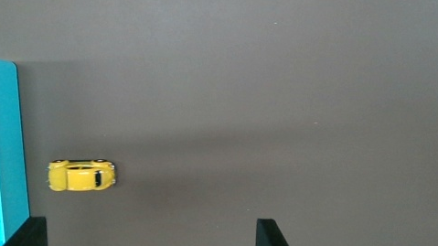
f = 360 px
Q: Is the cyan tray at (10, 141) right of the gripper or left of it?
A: left
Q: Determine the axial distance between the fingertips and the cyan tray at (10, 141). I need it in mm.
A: 351
